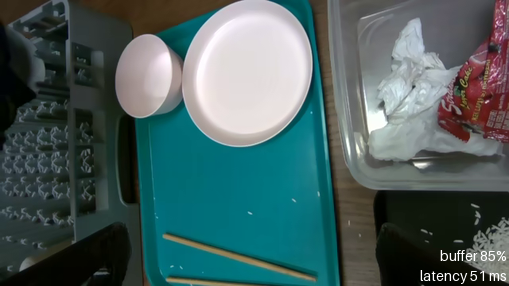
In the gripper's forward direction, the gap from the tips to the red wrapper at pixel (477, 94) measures 5.3 inches.
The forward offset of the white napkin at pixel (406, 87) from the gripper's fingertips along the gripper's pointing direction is 5.4 inches.
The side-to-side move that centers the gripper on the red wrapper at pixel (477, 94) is 7.2 inches right.
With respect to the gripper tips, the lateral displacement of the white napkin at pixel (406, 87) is 4.9 inches right.
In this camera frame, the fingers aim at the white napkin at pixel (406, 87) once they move up.
